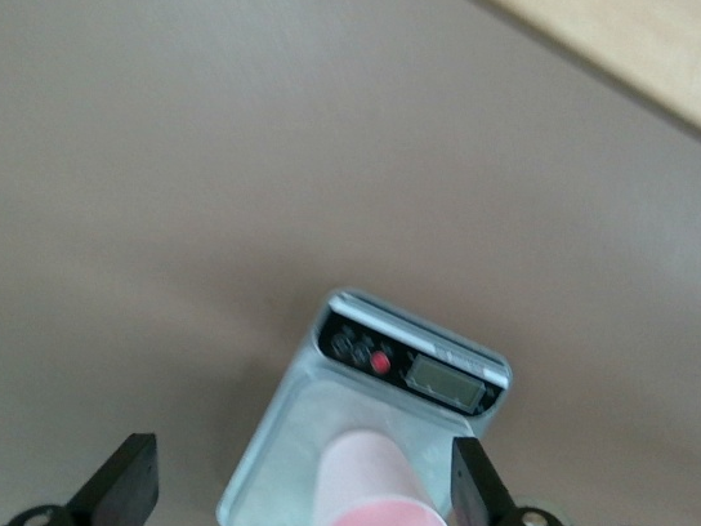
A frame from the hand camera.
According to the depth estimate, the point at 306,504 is 0.35 m from the camera.
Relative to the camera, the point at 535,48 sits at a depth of 0.32 m.
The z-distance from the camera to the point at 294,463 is 0.34 m.
